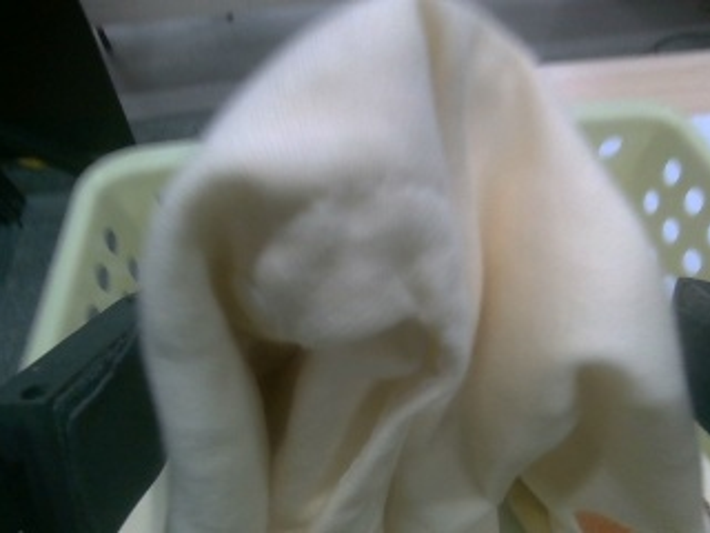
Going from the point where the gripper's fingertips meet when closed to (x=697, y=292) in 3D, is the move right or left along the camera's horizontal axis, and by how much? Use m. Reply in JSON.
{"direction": "right", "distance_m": 0.040}

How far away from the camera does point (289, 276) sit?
6.2 centimetres

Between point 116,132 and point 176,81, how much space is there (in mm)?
430

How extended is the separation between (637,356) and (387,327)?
0.109ft

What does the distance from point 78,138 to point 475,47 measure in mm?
1198

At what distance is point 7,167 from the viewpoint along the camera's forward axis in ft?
3.934

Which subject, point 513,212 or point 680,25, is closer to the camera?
point 513,212

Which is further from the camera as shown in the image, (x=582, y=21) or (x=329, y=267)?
(x=582, y=21)

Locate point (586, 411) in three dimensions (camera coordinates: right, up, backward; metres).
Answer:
(0.034, -0.021, -0.069)

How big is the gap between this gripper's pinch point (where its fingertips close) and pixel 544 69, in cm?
32.2

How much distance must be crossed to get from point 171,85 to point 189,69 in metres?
0.086

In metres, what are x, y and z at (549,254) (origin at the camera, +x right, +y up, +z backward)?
(0.029, 0.002, -0.071)

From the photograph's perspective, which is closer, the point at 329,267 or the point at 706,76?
the point at 329,267

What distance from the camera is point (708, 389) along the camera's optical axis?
0.242 ft

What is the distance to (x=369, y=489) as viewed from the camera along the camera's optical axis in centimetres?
7.8

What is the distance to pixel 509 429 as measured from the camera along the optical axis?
71 mm

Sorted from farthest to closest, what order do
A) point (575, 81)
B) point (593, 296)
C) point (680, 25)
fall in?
1. point (680, 25)
2. point (575, 81)
3. point (593, 296)

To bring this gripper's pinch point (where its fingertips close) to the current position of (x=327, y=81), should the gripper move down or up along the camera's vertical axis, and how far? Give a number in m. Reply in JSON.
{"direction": "up", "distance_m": 0.030}

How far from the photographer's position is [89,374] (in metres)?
0.063

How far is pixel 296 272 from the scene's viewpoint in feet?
0.203

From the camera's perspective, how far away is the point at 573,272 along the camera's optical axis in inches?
2.72

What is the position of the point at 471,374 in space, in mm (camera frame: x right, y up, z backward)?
(18, -16, -72)

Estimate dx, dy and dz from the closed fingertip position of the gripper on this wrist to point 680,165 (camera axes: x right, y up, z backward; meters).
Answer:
(0.101, 0.044, -0.054)

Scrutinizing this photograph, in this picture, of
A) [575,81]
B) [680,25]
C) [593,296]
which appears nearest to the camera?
[593,296]

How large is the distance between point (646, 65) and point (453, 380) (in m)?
0.402

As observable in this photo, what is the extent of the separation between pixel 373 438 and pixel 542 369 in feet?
0.091

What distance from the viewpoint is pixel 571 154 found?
0.216 ft
